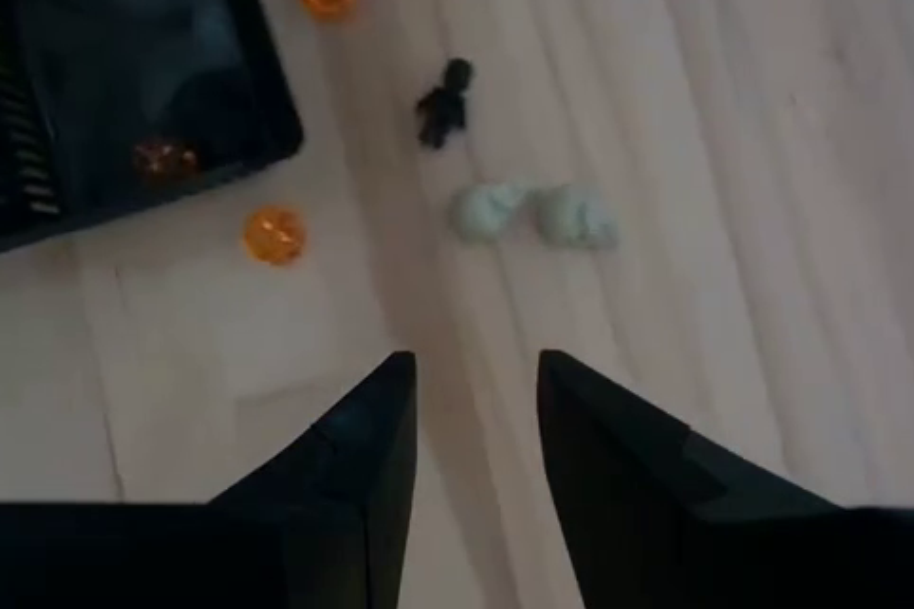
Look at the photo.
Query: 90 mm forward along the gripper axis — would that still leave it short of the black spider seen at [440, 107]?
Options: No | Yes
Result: Yes
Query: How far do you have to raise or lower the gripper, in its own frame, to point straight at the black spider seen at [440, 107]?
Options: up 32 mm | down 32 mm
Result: up 32 mm
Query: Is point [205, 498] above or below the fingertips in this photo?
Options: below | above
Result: below
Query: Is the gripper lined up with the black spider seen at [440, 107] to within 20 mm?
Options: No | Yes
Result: No
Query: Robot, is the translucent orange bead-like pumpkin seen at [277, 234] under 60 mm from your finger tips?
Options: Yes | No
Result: No
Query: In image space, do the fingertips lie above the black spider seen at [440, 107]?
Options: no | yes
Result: no
